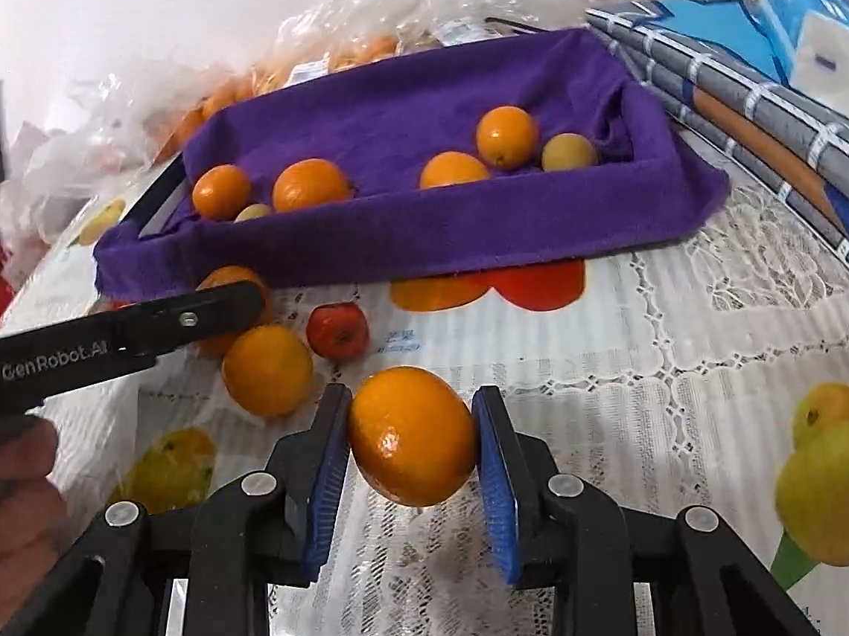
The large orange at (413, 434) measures 3.0 cm across.
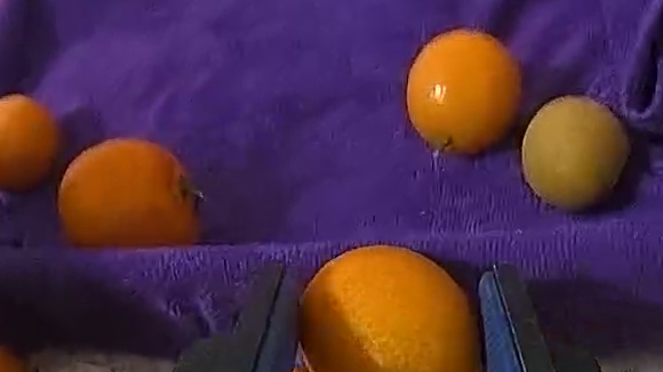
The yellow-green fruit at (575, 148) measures 2.6 cm across.
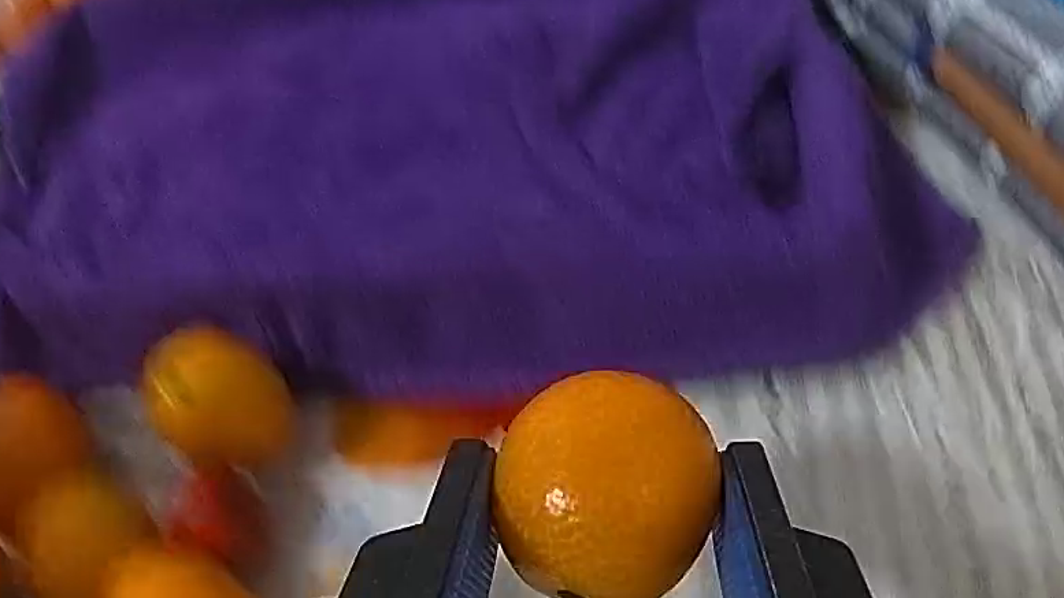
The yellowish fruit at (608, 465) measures 3.2 cm across.
